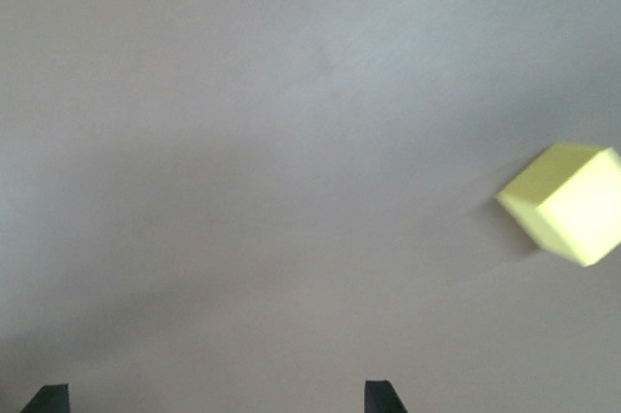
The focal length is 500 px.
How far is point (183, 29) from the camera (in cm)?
38.4
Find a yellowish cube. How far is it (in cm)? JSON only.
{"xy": [576, 200], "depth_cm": 35.0}
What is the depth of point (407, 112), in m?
0.397
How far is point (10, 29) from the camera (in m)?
0.383
